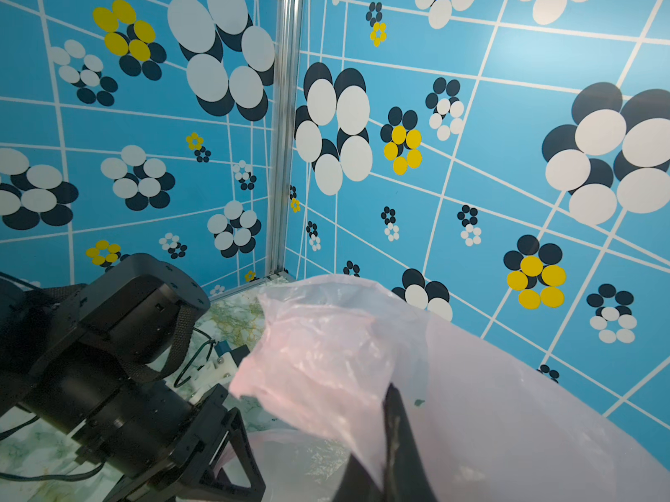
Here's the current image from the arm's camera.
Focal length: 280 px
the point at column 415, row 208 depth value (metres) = 0.545
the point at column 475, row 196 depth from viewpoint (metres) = 0.459
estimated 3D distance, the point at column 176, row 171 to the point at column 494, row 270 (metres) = 0.647
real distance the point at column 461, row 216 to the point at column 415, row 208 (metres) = 0.094
